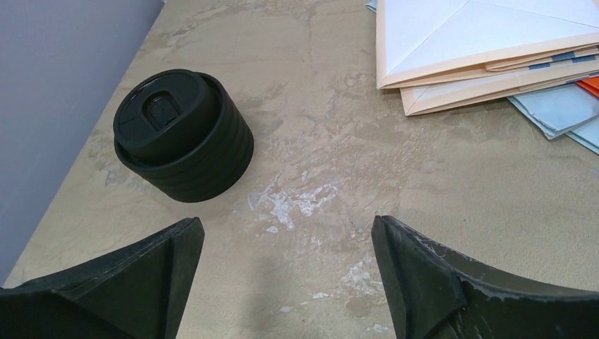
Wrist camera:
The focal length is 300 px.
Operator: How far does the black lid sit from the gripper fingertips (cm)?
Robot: 12.4 cm
